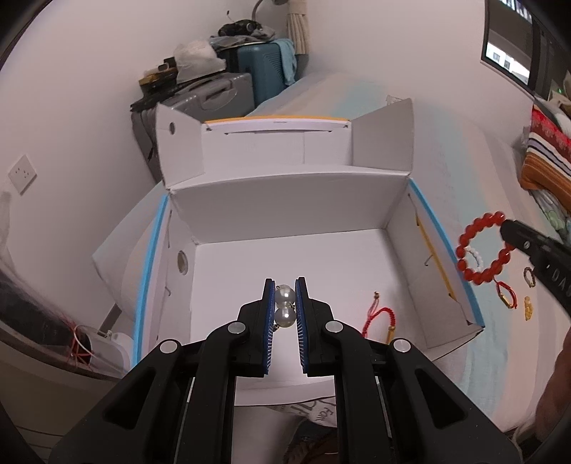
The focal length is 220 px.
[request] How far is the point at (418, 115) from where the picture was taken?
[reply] 74 centimeters
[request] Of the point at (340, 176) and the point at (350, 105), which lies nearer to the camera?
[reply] the point at (340, 176)
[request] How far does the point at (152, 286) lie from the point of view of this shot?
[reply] 18 centimeters
